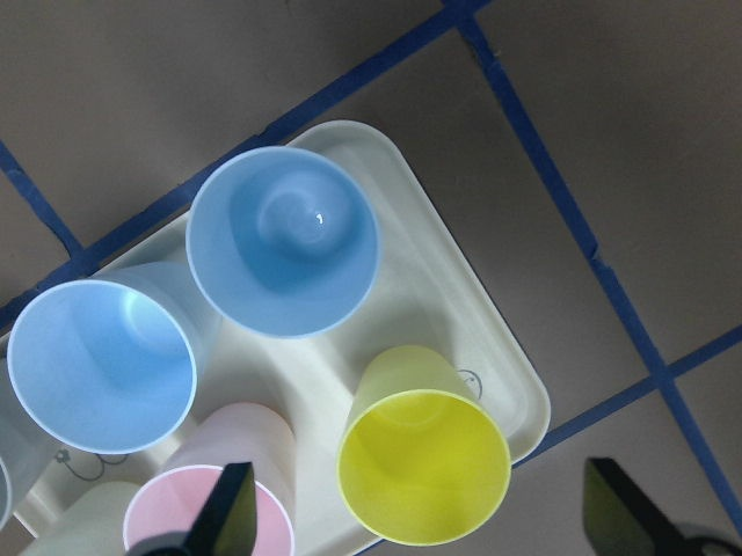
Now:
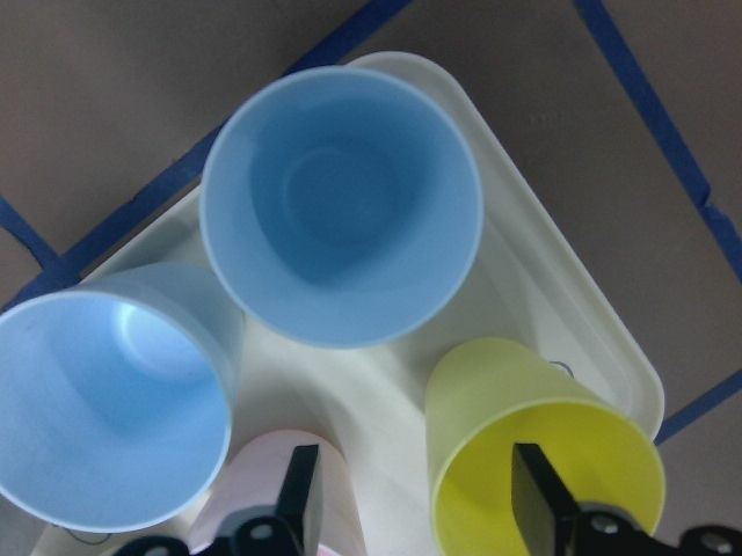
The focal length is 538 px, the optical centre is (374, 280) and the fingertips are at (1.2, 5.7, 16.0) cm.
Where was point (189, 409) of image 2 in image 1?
[171, 376]
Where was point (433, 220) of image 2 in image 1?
[360, 253]
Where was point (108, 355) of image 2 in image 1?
[114, 328]
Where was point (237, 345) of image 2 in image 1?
[210, 331]
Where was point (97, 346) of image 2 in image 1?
[107, 322]
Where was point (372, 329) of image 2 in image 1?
[306, 326]
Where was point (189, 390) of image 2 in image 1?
[170, 361]
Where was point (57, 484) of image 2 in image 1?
[69, 417]
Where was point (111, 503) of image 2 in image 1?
[106, 435]
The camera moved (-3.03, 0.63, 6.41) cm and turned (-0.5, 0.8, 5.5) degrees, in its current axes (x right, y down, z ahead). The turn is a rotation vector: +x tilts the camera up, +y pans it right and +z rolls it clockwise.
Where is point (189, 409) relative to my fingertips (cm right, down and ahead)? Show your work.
Match in image 1: (171, 376)
Lens distortion: small
With the camera's turn undone = (171, 376) rotated by (0.5, -0.8, -5.5) degrees = (173, 391)
Disparity in y = 391 - 409 = -18 px
Pixels from centre = 391 - 280 = 111 px
Depth = (focal length · move down - pixels from centre · move ahead) / disparity = (538 · 0.63 - 111 · 6.41) / (-18) = (338.94 - 711.51) / (-18) = -372.57 / (-18) = 20.7 cm
Right of the camera = (x - centre x) · depth / focal length = (189 - 374) · 20.7 / 538 = -7.1 cm
Down from the camera = (y - centre y) · depth / focal length = (409 - 280) · 20.7 / 538 = 5.0 cm
From the fingertips = (right, down, depth) - fingertips = (-7.1, 5.0, 20.7) - (1.2, 5.7, 16.0) = (-8.3, -0.7, 4.7) cm
Between the fingers? no
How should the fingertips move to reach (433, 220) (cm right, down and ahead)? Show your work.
Match in image 1: (360, 253)
Lens distortion: small
With the camera's turn undone = (360, 253) rotated by (0.5, -0.8, -5.5) degrees = (350, 250)
Disparity in x = 350 - 433 = -83 px
Pixels from centre = 350 - 374 = -24 px
Depth = (focal length · move right - pixels from centre · move ahead) / disparity = (538 · (-3.03) - (-24) · 6.41) / (-83) = (-1630.14 - (-153.84)) / (-83) = -1476.3 / (-83) = 17.8 cm
Right of the camera = (x - centre x) · depth / focal length = (433 - 374) · 17.8 / 538 = 2.0 cm
Down from the camera = (y - centre y) · depth / focal length = (220 - 280) · 17.8 / 538 = -2.0 cm
From the fingertips = (right, down, depth) - fingertips = (2.0, -2.0, 17.8) - (1.2, 5.7, 16.0) = (0.8, -7.7, 1.8) cm
Between the fingers? no
